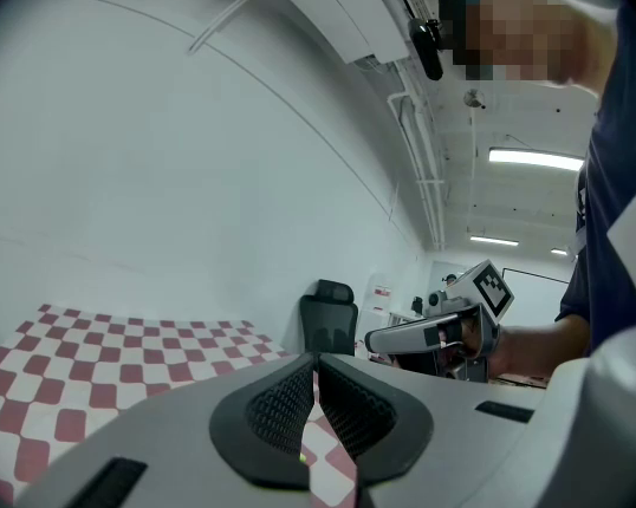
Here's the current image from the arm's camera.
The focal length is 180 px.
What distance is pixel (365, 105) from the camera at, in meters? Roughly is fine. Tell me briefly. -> Pixel (365, 105) has a depth from the camera of 1.7 m.
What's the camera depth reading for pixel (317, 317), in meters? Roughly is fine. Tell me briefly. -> In camera coordinates, pixel (317, 317) has a depth of 1.2 m.
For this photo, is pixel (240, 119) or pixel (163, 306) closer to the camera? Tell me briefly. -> Between pixel (240, 119) and pixel (163, 306), the one more in the foreground is pixel (163, 306).
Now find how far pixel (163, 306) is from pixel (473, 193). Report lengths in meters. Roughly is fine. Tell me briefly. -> The 3D distance between pixel (473, 193) and pixel (163, 306) comes to 5.0 m.
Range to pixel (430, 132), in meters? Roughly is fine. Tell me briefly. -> Pixel (430, 132) lies at roughly 1.7 m from the camera.
